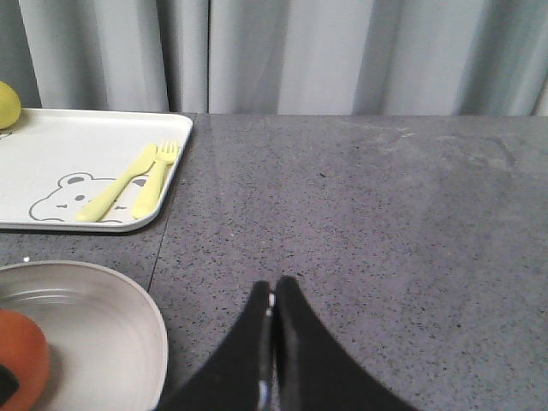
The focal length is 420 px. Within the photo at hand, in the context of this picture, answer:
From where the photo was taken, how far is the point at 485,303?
13.34 inches

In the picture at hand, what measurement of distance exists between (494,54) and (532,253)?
40.2cm

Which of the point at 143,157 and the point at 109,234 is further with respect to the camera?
the point at 143,157

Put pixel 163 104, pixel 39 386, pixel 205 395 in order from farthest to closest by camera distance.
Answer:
pixel 163 104 → pixel 39 386 → pixel 205 395

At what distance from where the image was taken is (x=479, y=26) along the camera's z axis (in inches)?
24.49

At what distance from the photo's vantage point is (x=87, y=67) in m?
0.65

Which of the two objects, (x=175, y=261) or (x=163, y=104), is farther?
(x=163, y=104)

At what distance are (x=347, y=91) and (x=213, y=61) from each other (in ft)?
0.69

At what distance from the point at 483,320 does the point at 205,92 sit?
0.49 meters

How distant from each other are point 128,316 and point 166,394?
0.209 ft

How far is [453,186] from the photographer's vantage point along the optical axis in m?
0.49

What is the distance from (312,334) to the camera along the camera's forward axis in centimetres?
8.3

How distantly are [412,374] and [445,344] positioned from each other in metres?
0.04

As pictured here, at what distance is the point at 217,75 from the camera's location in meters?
0.63

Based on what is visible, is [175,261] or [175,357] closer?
[175,357]

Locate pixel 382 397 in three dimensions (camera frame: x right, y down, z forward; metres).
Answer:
(0.016, 0.030, 0.063)

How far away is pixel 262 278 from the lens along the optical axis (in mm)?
353

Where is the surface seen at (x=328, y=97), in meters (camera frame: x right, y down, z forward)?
(0.091, -0.156, 0.672)

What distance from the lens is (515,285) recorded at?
0.36m

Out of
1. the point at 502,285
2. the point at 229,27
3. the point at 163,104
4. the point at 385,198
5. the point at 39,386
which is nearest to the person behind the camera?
the point at 39,386

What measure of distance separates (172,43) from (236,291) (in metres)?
0.43

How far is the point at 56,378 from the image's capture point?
0.27 meters

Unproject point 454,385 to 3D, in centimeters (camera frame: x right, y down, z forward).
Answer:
(11.9, 12.4, 27.7)
